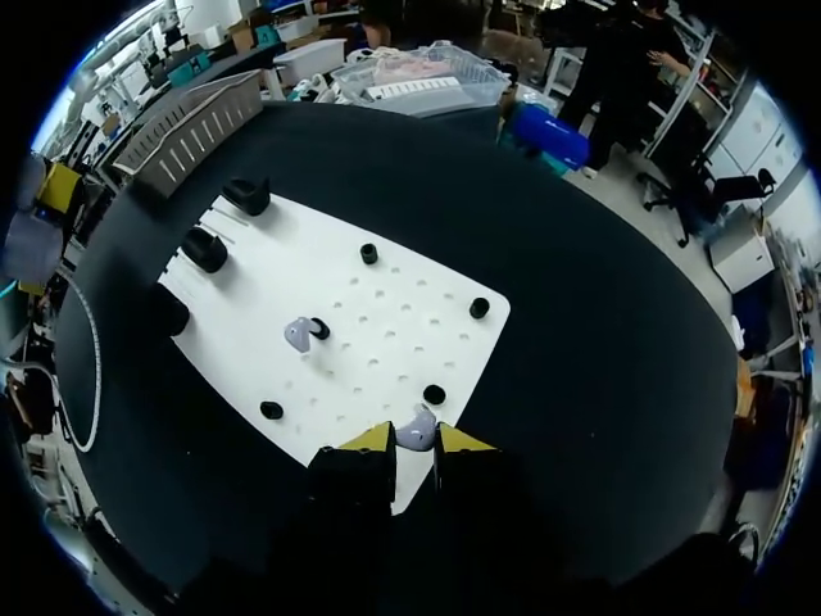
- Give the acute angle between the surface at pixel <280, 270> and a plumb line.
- 90°
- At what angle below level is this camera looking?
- 69°
